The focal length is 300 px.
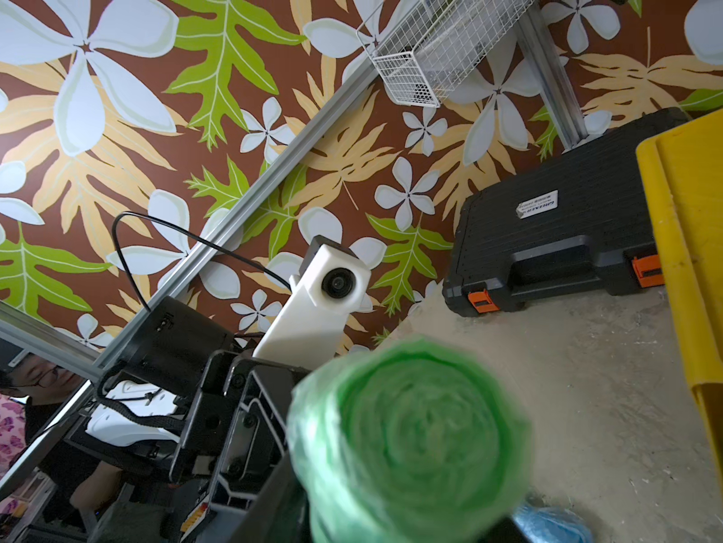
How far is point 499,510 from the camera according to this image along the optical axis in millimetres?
60

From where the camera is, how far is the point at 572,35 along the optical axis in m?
0.538

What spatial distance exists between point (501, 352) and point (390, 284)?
307mm

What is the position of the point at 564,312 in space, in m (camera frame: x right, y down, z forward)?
(0.305, 0.058, 0.445)

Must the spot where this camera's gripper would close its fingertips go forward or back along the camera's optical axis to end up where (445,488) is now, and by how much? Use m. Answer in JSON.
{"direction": "back", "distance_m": 0.035}

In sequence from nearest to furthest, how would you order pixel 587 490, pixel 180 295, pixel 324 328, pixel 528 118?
pixel 324 328 < pixel 587 490 < pixel 180 295 < pixel 528 118

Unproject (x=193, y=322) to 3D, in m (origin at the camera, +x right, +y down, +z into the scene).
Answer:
(-0.126, 0.036, 0.234)

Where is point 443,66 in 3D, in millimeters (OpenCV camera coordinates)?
(122, -285, 448)

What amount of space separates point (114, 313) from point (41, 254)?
0.446ft

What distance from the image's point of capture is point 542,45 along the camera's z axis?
586 millimetres

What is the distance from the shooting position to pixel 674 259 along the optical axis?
179mm

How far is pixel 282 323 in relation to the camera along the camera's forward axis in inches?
7.70

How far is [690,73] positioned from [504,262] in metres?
0.373

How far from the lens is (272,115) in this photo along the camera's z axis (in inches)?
21.38

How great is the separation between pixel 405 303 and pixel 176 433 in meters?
0.550

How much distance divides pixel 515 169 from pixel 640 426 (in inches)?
21.44

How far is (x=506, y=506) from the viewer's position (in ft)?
0.199

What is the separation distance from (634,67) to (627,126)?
0.114 m

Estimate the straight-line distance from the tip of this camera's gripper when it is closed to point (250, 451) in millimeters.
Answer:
93

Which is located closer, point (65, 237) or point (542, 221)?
point (542, 221)

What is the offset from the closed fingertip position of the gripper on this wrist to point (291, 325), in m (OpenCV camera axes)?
(-0.049, -0.019, 0.102)

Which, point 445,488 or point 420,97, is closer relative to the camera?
point 445,488

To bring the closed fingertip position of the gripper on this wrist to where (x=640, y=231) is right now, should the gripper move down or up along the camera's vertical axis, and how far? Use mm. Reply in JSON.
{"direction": "up", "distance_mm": 96}

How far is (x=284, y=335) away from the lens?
0.198 metres

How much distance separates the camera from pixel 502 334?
1.638ft

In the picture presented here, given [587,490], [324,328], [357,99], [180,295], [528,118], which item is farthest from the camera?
[528,118]

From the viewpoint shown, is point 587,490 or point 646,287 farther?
point 646,287
